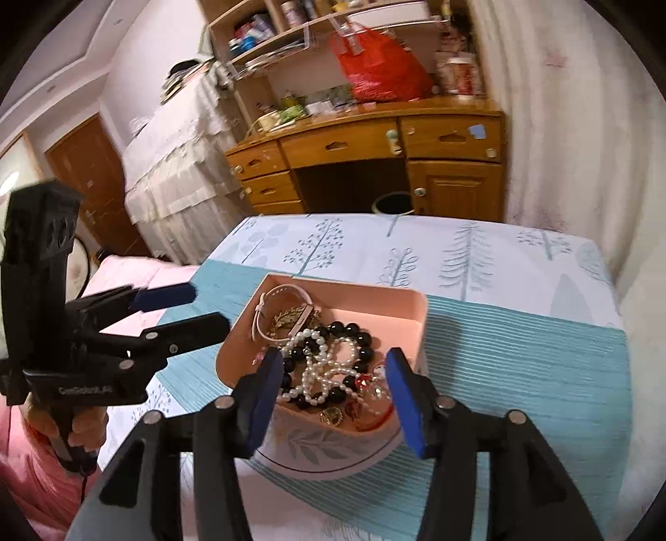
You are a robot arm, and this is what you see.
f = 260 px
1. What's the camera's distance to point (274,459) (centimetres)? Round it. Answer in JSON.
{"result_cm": 19}
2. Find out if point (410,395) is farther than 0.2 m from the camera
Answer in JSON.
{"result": false}
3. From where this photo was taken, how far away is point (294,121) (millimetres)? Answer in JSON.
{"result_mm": 969}
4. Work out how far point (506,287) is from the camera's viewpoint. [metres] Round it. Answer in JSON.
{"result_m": 0.23}
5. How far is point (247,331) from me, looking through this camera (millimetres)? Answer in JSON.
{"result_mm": 257}
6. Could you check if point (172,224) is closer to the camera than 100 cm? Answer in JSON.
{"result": false}
